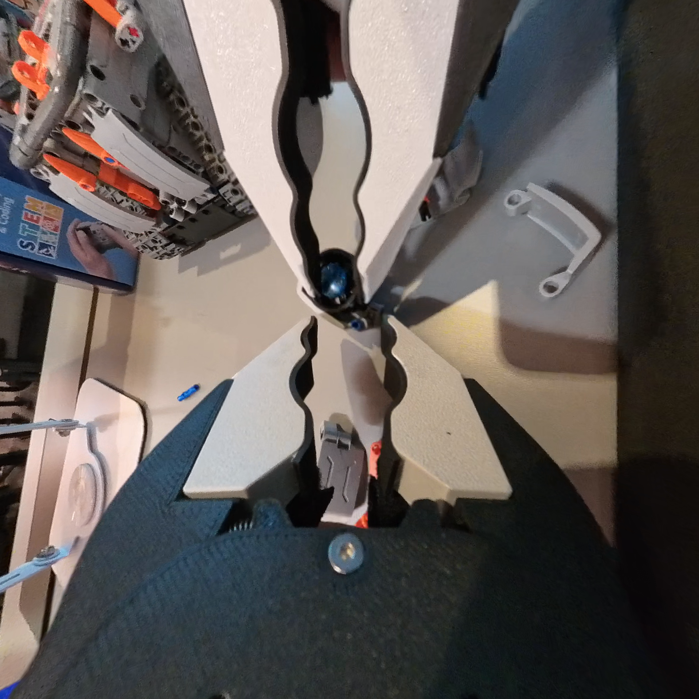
Less than 8 cm between the lens and the point at (616, 242)?
Answer:
no
Quick one: depth of the point at (170, 615)?
Answer:
4.2 cm
Report the depth value at the point at (393, 453).
Answer:
7.1 cm
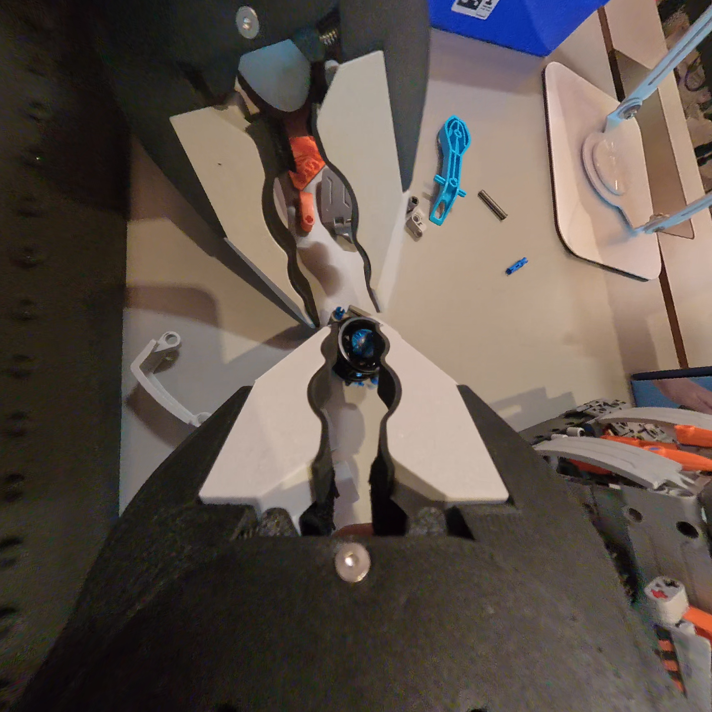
Less than 20 cm between the lens and the point at (672, 649)?
Answer:
yes
Quick one: depth of the point at (28, 81)?
Answer:
12.7 cm
Report the depth value at the point at (212, 411).
Answer:
15.2 cm
